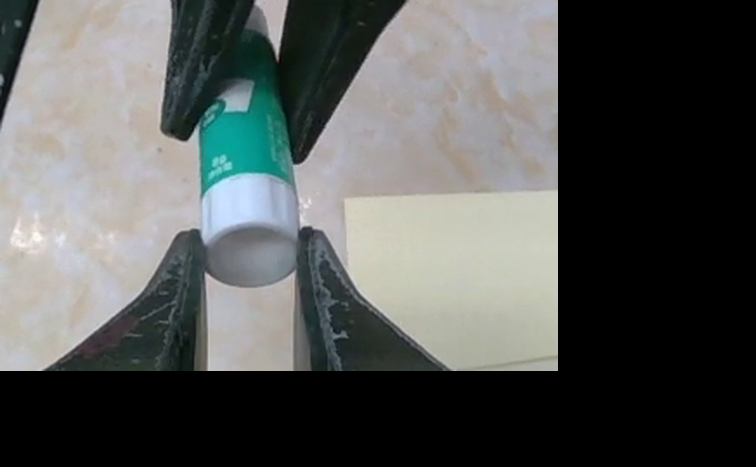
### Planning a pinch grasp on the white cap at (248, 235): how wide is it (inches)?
0.7 inches

